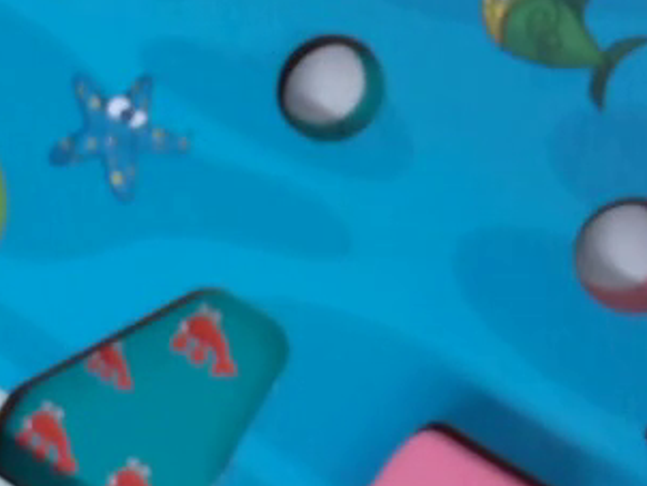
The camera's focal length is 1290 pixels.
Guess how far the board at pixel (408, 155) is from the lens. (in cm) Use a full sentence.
The distance between the lens and the board at pixel (408, 155) is 14.8 centimeters.

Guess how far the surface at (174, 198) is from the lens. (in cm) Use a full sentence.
The distance between the lens and the surface at (174, 198) is 15.2 centimeters.

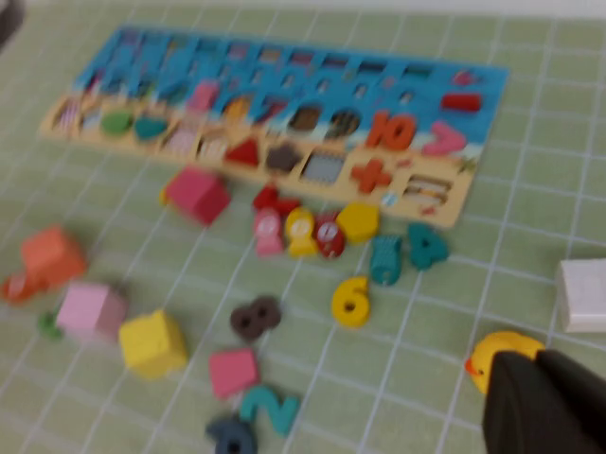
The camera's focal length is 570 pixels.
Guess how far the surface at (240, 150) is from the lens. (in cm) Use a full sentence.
The distance between the lens and the surface at (240, 150) is 53.8 centimeters.

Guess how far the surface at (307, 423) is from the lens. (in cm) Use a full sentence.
The distance between the lens and the surface at (307, 423) is 40.3 centimeters.

